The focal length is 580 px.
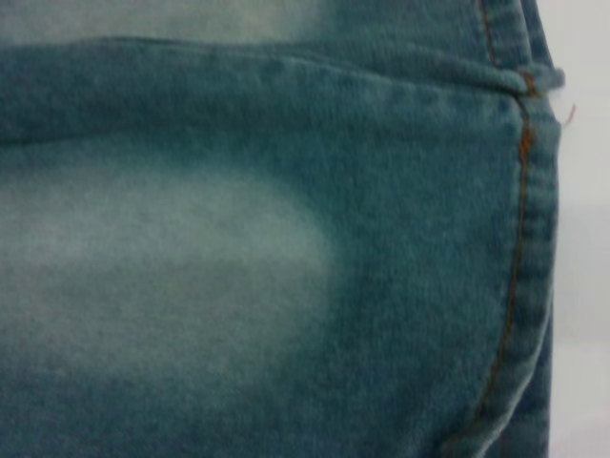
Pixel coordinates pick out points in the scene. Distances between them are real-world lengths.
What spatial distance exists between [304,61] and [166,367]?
12.7 centimetres

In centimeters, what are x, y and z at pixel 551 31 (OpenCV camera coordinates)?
(10.5, -8.7, 25.5)

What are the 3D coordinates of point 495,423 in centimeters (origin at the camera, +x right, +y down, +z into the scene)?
(6.2, 6.5, 19.7)

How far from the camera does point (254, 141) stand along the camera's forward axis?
0.787 feet

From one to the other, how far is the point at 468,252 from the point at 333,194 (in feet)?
0.188

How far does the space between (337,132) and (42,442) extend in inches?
6.31

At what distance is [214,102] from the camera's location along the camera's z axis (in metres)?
0.230

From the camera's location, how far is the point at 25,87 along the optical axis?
235mm

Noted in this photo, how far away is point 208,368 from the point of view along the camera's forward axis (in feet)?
0.706

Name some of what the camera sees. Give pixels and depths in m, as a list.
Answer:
- hem (529,239): 0.217 m

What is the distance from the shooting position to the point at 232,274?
22.8 cm

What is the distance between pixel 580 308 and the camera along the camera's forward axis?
21.2 centimetres

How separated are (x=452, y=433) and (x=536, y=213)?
0.286 ft

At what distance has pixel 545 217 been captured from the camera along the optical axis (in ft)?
0.718

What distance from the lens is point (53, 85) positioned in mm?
233
